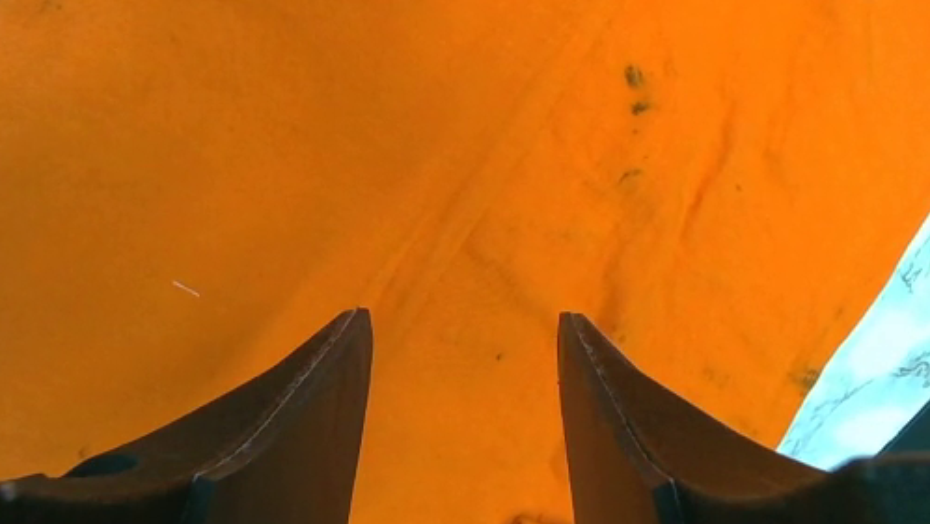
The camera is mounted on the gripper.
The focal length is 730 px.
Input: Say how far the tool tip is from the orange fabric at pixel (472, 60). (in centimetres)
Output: Roughly 8.7 cm.
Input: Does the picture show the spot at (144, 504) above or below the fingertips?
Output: Below.
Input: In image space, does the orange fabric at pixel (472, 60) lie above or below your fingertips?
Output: Above.
